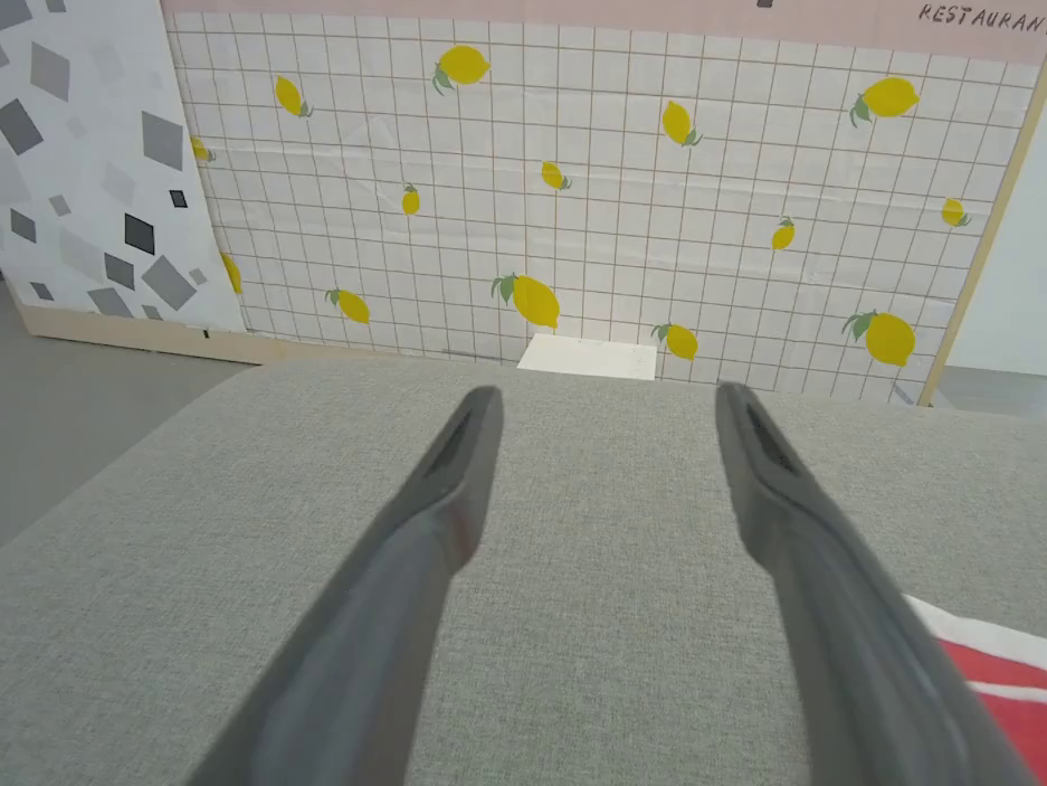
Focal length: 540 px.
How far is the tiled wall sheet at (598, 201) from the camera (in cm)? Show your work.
Real span ≈ 121.8 cm
Edge pixels: (202, 172), (982, 230)
Apparent span = √((982 − 202)² + (230 − 172)²) = 782 px
Distance from the camera = focal length × real span ÷ apparent span = 540 × 121.8 ÷ 782 = 84.1 cm
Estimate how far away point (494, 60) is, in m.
0.751
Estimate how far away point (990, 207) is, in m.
0.754
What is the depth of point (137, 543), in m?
0.266
